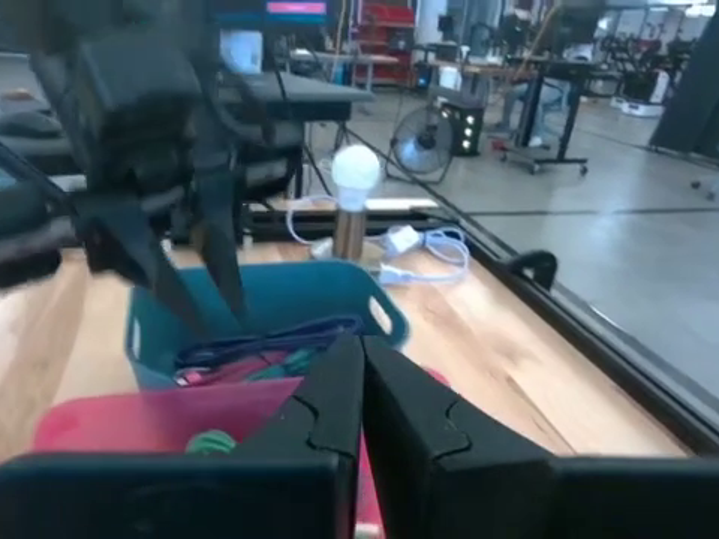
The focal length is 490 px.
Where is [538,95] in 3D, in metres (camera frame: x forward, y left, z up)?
(4.249, -1.496, 1.471)

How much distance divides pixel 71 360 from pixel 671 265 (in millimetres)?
3147

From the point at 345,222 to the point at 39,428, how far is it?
39.5cm

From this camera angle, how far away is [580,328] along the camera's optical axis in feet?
1.70

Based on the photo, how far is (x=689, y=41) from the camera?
4422mm

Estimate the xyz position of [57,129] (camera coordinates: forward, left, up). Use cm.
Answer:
(78.0, 51.2, 23.8)

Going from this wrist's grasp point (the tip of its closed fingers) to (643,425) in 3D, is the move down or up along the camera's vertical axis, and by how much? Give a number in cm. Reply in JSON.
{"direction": "down", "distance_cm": 10.9}

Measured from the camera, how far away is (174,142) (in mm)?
246

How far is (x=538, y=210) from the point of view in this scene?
3.48 m

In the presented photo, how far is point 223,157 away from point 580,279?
2602 millimetres

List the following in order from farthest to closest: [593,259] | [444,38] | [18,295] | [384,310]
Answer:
[444,38]
[593,259]
[18,295]
[384,310]

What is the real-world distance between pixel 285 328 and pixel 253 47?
0.95m

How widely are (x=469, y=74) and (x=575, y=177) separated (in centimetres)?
126.7

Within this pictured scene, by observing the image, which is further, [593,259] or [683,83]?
[683,83]

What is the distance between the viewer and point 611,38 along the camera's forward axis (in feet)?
15.16

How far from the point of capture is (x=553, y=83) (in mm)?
4177

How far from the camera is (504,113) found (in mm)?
4685

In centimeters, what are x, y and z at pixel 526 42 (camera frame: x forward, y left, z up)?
(404.5, -133.3, 182.7)

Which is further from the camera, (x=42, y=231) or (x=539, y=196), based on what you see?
(x=539, y=196)

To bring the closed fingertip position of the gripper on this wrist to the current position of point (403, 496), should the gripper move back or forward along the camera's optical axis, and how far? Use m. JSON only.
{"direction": "back", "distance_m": 0.038}

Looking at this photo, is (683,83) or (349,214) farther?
(683,83)

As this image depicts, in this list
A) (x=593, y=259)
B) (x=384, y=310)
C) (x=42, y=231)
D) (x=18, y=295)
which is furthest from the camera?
(x=593, y=259)

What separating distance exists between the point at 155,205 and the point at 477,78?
4.38 metres

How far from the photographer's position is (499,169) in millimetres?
4320

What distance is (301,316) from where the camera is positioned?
1.447ft

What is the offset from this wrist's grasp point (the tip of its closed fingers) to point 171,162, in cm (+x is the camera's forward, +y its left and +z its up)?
(13.8, 9.9, 7.5)

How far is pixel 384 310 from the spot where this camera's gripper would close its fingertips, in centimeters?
29.0
